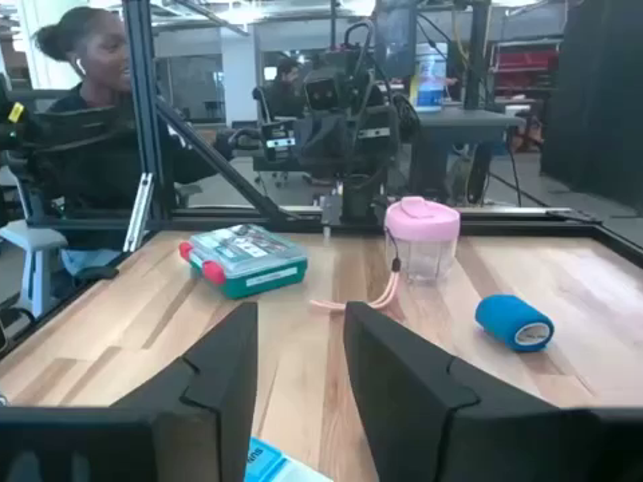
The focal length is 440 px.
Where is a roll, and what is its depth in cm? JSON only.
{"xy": [516, 323], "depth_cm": 40.1}
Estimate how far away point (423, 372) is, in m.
0.068
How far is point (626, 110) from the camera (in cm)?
304.9
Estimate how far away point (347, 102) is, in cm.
56.5
